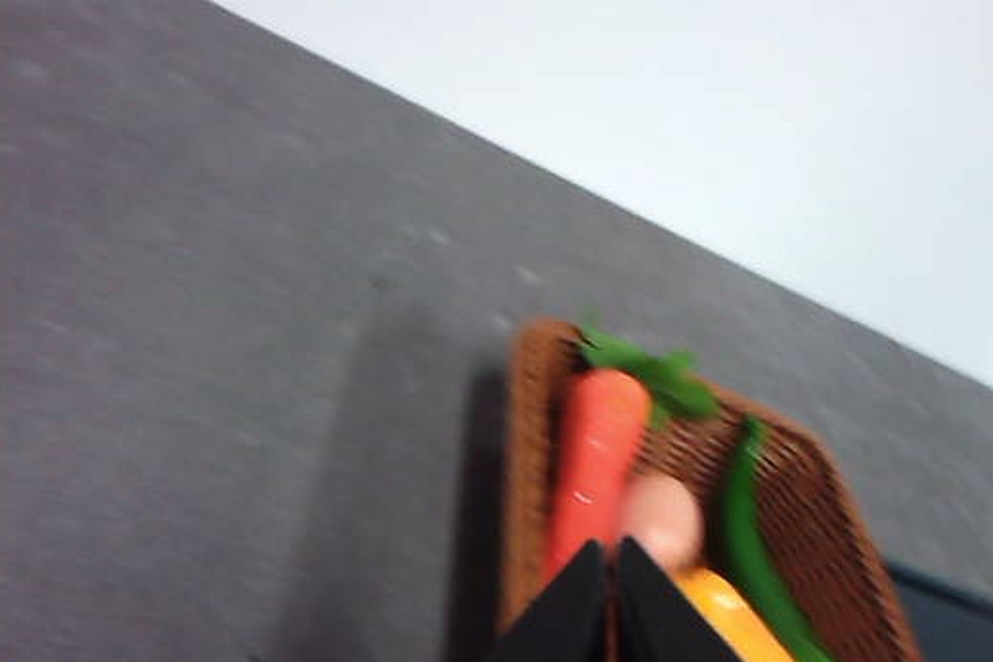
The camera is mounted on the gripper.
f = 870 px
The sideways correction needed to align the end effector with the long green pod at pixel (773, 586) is 0.07 metres right.
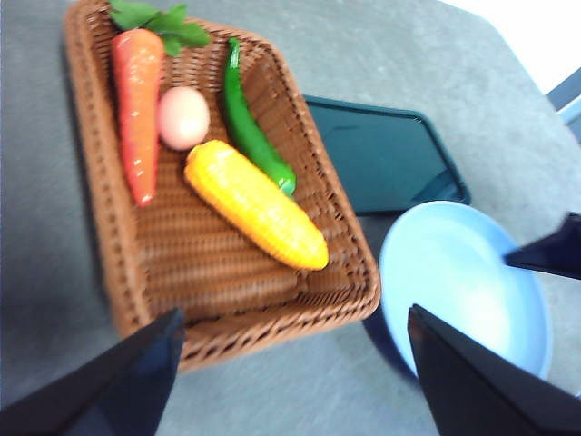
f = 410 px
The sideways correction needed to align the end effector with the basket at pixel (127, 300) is 0.09 metres left.
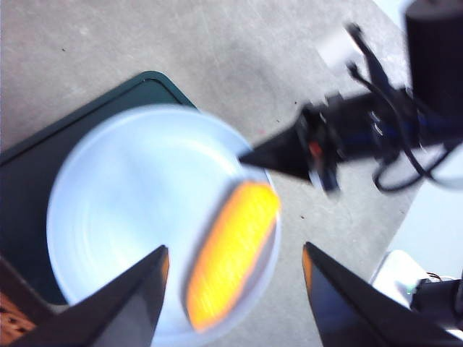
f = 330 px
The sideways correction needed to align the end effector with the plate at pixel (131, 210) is 0.10 metres left.
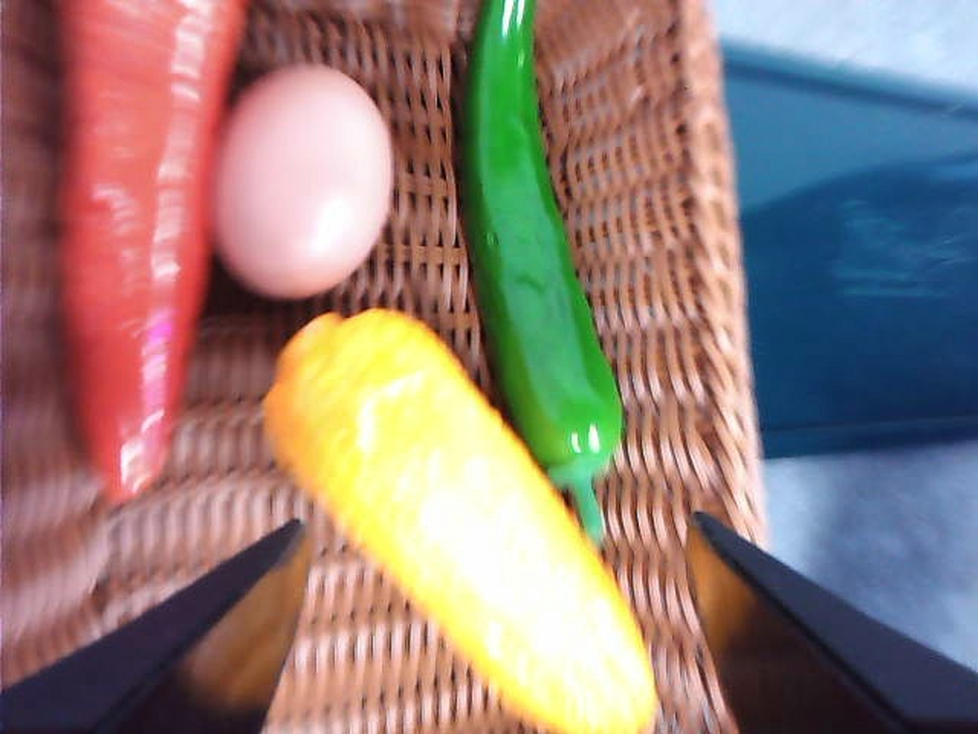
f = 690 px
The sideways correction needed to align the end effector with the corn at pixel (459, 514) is 0.01 metres left.
